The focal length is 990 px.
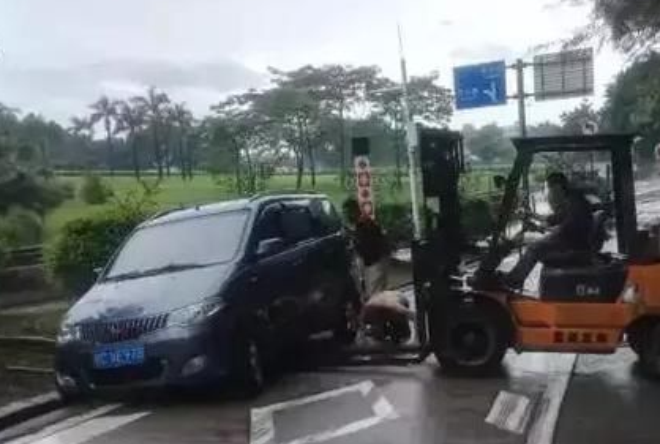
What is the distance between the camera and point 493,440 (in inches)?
265

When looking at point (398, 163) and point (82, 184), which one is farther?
point (398, 163)

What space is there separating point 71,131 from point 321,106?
14.2 metres

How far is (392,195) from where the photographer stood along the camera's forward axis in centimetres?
2454

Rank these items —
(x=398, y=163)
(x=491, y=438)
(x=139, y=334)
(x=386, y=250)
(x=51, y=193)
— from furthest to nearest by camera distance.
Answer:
(x=398, y=163) > (x=51, y=193) > (x=386, y=250) > (x=139, y=334) > (x=491, y=438)

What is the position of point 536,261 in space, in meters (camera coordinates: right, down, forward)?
(1.82, 0.35, 8.68)

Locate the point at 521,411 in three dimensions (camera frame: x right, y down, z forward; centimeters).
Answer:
(148, 146, 758)

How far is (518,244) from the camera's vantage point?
8830 mm

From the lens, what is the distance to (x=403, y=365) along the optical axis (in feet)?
31.7

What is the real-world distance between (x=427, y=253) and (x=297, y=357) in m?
2.20

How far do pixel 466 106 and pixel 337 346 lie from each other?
12.0m

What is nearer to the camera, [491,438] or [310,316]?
[491,438]

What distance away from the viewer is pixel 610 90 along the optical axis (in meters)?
49.2

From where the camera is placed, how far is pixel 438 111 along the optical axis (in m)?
27.9

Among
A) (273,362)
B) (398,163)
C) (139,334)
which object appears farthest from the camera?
(398,163)

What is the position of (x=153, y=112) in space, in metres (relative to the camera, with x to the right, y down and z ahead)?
(-5.64, -3.50, 32.23)

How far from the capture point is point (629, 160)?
8672 mm

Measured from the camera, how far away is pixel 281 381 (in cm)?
927

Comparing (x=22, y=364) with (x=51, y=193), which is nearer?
(x=22, y=364)

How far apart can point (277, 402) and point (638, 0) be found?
451 centimetres

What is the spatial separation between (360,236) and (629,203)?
15.8 feet

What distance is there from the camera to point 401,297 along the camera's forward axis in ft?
36.2

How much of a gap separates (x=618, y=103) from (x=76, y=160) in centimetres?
2857
